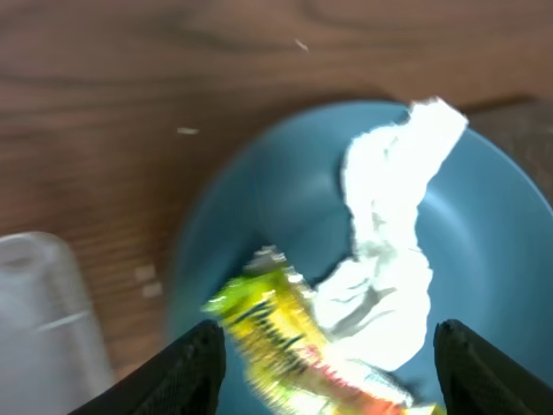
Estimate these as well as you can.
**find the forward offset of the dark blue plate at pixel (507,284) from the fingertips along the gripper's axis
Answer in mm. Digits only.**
103

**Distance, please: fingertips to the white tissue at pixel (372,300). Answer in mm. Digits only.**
111

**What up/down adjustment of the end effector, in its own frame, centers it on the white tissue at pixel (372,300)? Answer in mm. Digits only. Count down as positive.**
62

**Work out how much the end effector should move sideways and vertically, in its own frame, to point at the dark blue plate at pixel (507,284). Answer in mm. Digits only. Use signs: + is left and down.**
[-104, 62]

